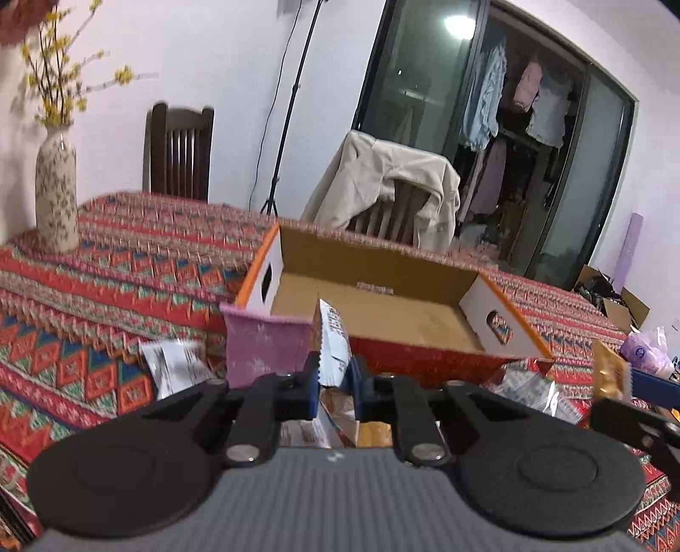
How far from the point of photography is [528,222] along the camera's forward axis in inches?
134.34

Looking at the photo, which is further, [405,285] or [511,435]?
[405,285]

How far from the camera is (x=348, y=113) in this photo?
5.705 ft

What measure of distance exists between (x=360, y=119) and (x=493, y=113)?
1.306m

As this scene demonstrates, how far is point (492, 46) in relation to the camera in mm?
1866

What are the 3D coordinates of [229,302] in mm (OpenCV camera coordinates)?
(-128, 23, 366)

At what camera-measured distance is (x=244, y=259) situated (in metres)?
0.472

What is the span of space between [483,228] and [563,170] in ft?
5.709

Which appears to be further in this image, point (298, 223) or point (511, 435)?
point (298, 223)

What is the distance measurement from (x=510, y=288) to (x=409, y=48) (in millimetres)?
1839

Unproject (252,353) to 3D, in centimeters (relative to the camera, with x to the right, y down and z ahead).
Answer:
(-6.2, 5.2, 22.5)

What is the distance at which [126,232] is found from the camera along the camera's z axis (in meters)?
0.455

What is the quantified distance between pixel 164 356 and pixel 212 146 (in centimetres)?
116.1

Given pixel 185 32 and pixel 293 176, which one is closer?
pixel 185 32

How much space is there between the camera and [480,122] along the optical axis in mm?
2212

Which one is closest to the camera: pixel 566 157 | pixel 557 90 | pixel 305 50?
pixel 305 50

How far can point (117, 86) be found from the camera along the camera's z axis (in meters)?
0.483

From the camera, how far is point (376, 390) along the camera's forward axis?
0.100 m

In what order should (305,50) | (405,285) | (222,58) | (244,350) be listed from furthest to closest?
(305,50) > (222,58) > (405,285) > (244,350)

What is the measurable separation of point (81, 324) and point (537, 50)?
3298mm

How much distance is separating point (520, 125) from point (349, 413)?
3511 millimetres

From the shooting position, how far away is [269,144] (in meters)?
1.674

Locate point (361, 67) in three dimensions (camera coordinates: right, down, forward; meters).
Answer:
(0.151, -1.311, 1.610)
